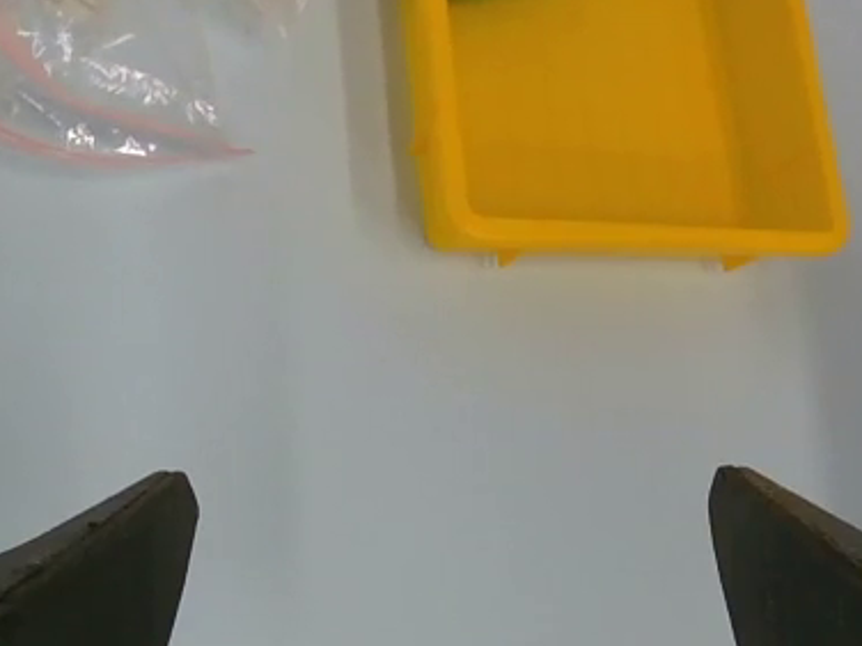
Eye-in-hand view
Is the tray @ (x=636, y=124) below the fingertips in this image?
no

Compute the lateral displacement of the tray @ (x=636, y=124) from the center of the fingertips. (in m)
0.109 metres to the right

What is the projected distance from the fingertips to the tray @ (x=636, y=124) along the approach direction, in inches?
13.8 inches

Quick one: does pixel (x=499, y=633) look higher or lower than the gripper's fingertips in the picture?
lower

